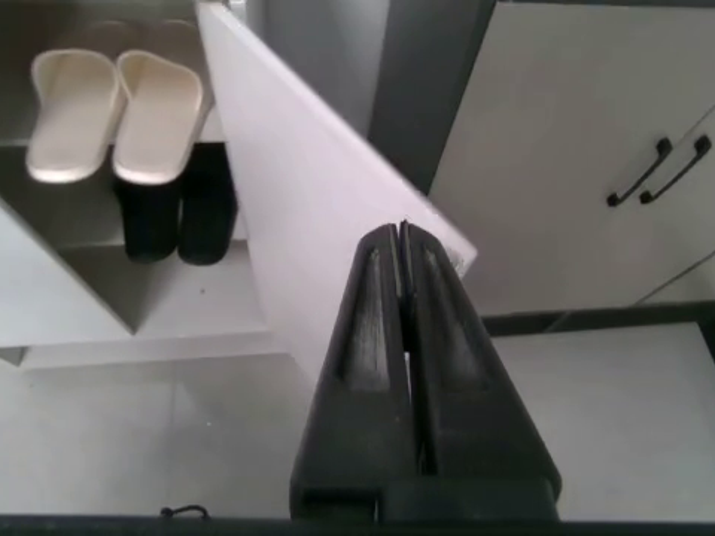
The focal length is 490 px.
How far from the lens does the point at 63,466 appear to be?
0.981 meters

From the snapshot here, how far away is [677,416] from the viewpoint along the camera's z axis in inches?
46.24

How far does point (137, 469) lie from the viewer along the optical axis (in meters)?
0.991

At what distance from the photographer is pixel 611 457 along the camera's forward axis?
111.4 centimetres

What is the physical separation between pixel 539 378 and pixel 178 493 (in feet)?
2.752

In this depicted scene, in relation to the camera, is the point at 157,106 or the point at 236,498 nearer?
the point at 157,106

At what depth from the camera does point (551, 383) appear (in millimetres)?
1163

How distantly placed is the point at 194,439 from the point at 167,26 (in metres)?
0.782

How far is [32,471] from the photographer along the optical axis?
97.3 cm

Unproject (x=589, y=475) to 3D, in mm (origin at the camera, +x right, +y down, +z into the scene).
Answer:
(523, 471, 1094)

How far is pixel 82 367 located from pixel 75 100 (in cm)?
68.4

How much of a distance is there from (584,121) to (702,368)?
1.056m

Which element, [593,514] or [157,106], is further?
[593,514]

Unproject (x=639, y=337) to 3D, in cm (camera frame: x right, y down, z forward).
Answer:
(71.9, 17.6, 123.1)

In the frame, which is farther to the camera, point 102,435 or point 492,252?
point 102,435

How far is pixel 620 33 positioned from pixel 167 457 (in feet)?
3.409

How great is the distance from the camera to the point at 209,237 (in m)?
0.780

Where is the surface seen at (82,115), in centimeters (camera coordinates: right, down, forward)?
(-31.9, -17.7, 56.3)

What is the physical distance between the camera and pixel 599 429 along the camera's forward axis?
3.731 ft

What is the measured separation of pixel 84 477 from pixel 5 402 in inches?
9.31

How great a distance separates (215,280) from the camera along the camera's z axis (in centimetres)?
101.1
